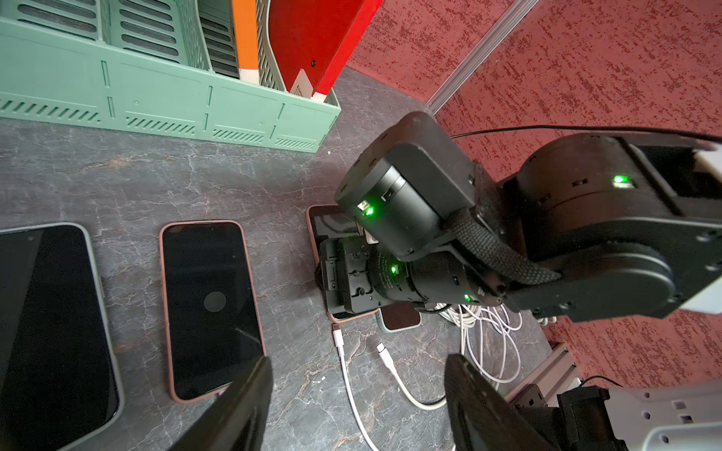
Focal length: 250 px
Query: Looking at the image, does the phone near <214, 334> sit to the right of the end effector?
[A] No [B] Yes
Result: A
Query: tcp to the phone near <214, 334> along the approach axis, how far
[A] 18.2cm [B] 63.0cm [C] 33.9cm [D] 9.8cm
Result: D
